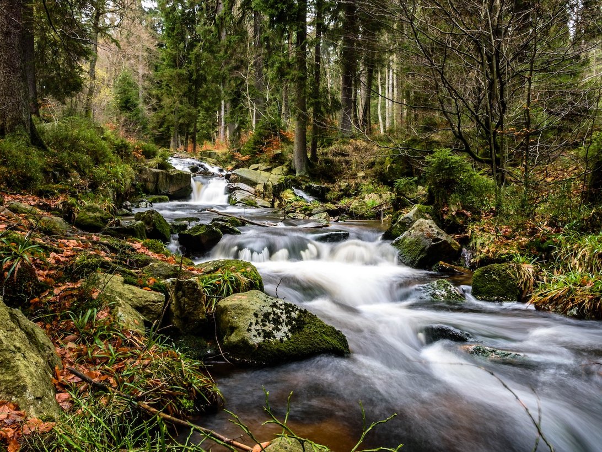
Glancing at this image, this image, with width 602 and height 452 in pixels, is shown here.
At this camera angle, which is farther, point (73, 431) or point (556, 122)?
point (556, 122)

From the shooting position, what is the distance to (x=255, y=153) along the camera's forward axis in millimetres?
20936

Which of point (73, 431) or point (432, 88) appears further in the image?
point (432, 88)

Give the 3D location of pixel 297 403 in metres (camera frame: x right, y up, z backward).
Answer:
(-0.03, -1.67, -3.50)

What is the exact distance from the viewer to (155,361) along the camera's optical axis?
3152 mm

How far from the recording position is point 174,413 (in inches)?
115

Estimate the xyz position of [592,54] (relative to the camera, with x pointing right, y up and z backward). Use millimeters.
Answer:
(6173, 3632, -8056)

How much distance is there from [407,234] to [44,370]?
7.56 m

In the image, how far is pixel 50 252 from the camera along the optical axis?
4.43 meters

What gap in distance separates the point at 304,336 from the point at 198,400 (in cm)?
152

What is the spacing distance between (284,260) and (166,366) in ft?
17.7

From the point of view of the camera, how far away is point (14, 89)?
28.6ft

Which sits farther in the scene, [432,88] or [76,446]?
[432,88]

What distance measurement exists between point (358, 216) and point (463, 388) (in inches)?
369

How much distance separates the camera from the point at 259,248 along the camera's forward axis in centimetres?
841

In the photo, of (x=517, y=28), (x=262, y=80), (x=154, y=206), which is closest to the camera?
(x=517, y=28)

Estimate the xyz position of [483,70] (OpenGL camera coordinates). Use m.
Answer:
(3.51, 2.99, -7.28)

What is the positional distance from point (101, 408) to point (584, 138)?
31.7 ft

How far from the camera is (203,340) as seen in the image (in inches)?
164

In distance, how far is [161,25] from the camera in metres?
38.5

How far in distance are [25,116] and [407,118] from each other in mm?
13054

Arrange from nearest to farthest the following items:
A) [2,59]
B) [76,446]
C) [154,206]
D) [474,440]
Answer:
[76,446] < [474,440] < [2,59] < [154,206]

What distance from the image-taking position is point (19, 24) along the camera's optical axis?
8.52m
